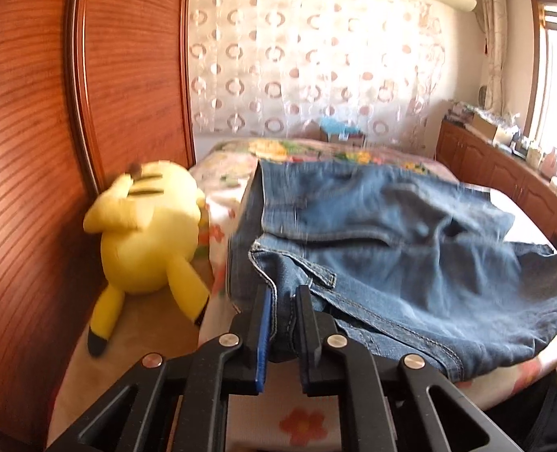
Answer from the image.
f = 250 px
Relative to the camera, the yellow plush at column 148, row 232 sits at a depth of 0.405 m.
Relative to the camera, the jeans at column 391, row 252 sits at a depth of 0.239 m.
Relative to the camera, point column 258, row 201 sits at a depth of 0.354 m.
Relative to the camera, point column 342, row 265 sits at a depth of 0.229 m.
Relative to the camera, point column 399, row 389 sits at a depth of 0.057 m.
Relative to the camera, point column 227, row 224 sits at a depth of 0.650 m.
